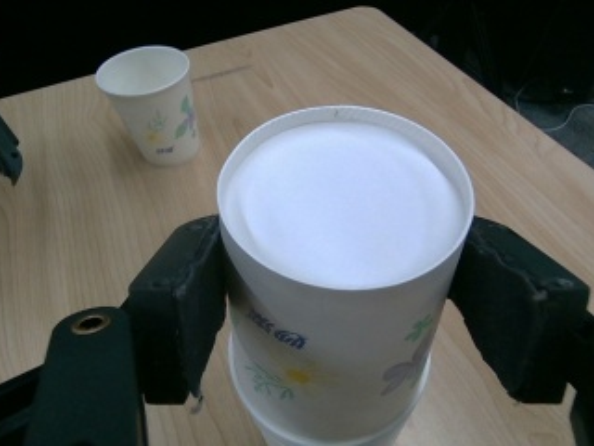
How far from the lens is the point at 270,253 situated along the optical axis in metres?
0.078

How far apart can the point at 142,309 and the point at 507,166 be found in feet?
1.134

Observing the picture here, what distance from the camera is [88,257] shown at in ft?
0.997

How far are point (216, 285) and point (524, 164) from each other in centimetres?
33.7

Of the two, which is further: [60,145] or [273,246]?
[60,145]

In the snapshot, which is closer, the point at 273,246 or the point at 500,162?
the point at 273,246

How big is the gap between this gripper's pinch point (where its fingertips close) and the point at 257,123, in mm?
304

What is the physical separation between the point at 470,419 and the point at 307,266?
19.6 cm

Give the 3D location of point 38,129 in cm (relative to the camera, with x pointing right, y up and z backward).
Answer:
(-26.1, 9.5, -40.9)

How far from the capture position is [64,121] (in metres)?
0.414

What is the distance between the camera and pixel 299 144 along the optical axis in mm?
97

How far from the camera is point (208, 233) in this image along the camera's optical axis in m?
0.088

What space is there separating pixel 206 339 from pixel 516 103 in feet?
5.029

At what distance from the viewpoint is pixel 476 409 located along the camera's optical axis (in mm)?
221

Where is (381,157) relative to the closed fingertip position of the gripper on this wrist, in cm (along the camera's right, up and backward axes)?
(0.9, 2.4, 1.8)

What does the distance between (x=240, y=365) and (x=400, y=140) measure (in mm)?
73

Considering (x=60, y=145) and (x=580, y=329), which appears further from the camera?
(x=60, y=145)

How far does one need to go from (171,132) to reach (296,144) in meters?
0.264

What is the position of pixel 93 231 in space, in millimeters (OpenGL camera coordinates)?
(-160, -7, -319)

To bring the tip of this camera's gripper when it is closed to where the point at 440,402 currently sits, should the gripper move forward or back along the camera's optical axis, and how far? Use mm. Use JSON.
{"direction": "forward", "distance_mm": 112}

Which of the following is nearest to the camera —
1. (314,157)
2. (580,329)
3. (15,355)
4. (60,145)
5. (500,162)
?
(580,329)

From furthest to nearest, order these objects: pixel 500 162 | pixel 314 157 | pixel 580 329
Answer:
pixel 500 162 → pixel 314 157 → pixel 580 329

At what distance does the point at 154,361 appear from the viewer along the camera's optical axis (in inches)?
2.78

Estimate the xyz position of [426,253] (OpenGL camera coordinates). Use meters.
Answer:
(0.025, -0.006, -0.078)

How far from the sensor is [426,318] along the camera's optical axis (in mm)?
83

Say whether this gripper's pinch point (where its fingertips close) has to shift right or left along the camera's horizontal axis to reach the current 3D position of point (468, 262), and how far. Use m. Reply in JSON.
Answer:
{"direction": "right", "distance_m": 0.026}

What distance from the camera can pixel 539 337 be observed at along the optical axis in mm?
68
